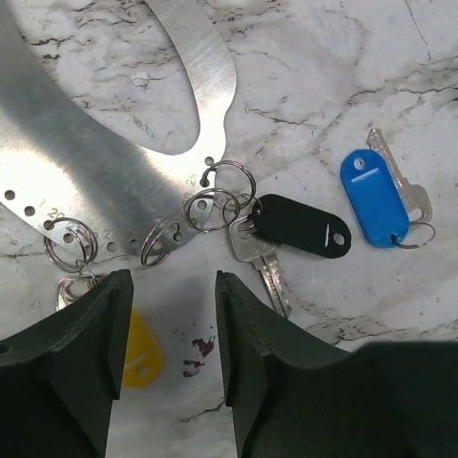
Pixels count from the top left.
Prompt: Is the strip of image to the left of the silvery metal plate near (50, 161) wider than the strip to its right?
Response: no

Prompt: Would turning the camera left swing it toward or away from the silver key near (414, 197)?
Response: away from

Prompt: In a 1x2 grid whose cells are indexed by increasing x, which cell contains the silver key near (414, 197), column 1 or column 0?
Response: column 1

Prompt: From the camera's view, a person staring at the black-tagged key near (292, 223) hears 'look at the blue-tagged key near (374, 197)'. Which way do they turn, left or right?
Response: right

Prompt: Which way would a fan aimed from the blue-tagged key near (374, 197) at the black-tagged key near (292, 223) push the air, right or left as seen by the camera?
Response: left

